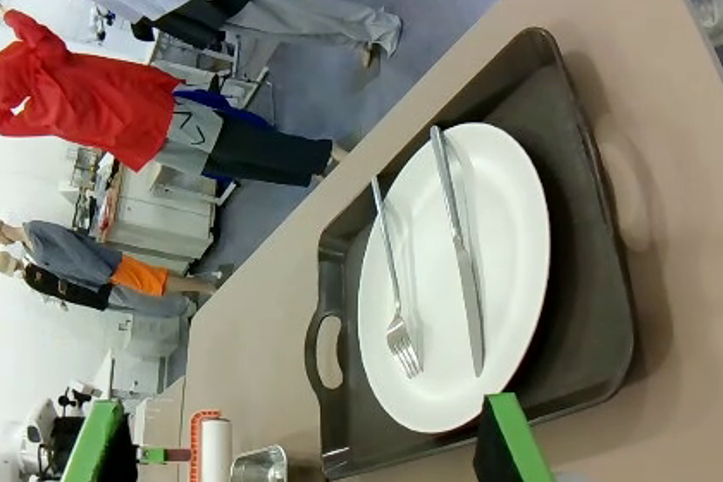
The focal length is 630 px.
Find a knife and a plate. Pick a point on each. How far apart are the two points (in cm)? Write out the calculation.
Knife: at (470, 288), depth ~ 47.6 cm
Plate: at (500, 195), depth ~ 46.6 cm
Difference across the image ~ 7.5 cm
Depth difference = 47.6 - 46.6 = 1.0 cm
Distance = sqrt(difference across the image**2 + depth difference**2) = sqrt(7.5**2 + 1.0**2) = 7.6 cm
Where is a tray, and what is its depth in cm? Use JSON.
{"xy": [577, 362], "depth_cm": 37.8}
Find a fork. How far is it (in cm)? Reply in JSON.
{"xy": [401, 345], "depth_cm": 54.3}
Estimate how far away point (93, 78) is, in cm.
243.4
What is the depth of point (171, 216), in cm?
477.6
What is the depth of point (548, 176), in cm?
43.8
